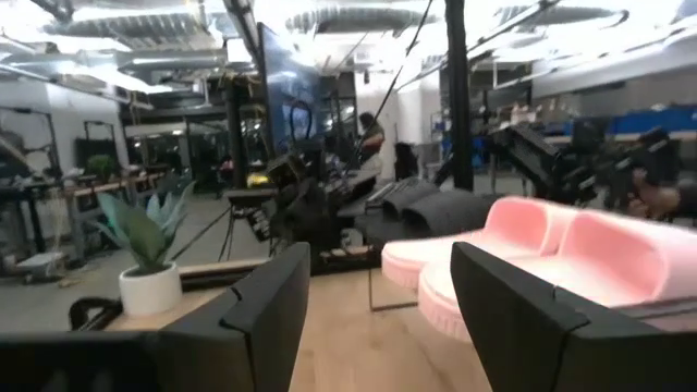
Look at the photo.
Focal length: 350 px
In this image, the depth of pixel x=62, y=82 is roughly 4.42 m.
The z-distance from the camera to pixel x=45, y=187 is 3.56 m.
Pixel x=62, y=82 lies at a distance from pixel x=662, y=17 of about 7.44 m.
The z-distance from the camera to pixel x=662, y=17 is 4.20 m.
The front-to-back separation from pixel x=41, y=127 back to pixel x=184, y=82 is 1.09 m.
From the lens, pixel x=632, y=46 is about 4.34 m away.
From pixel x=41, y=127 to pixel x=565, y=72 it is 6.60 m.
